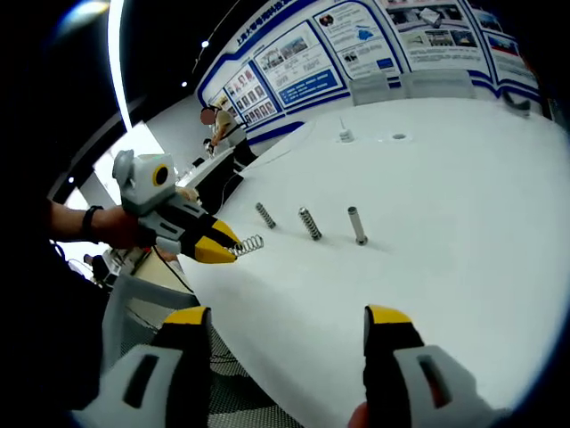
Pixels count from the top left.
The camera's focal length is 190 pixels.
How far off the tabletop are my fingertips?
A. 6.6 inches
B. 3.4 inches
B. 3.4 inches
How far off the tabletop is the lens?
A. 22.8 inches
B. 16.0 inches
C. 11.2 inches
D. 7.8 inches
D. 7.8 inches
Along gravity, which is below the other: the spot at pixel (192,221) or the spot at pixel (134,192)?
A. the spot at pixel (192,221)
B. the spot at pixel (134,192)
A. the spot at pixel (192,221)
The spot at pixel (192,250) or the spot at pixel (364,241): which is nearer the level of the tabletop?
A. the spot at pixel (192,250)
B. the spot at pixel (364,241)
B. the spot at pixel (364,241)
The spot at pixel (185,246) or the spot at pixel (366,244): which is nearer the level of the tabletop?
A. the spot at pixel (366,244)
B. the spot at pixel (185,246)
A. the spot at pixel (366,244)
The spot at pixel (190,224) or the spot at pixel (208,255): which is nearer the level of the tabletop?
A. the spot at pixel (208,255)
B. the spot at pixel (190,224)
A. the spot at pixel (208,255)
